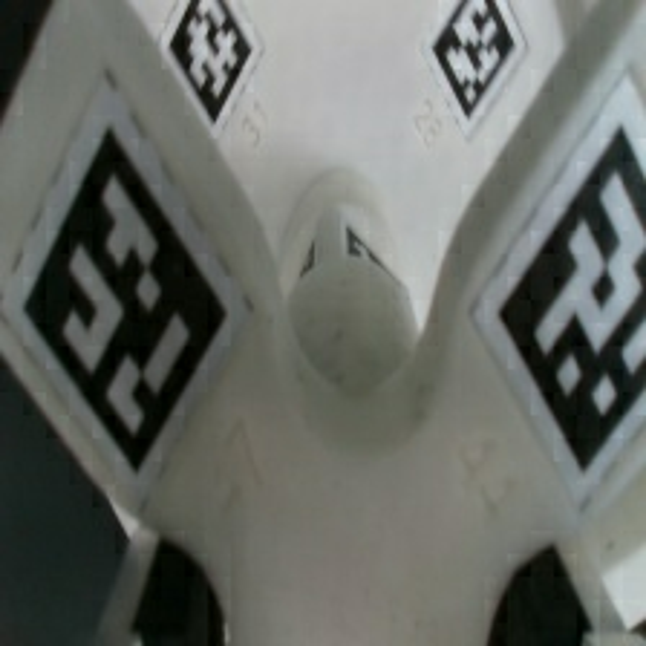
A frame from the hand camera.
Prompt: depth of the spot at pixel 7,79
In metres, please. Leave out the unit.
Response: 0.157

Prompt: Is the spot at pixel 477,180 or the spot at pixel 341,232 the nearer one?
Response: spot at pixel 341,232

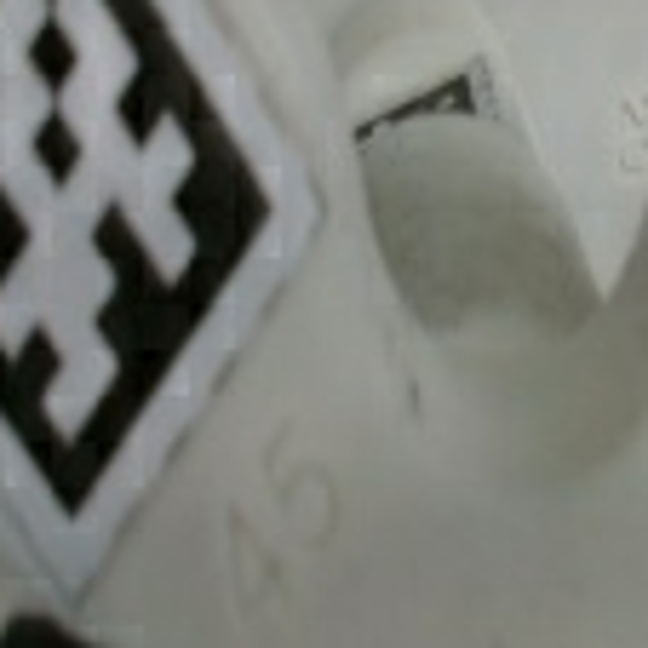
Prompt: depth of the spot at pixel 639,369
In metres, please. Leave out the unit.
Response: 0.061

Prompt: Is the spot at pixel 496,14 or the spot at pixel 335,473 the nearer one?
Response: spot at pixel 335,473

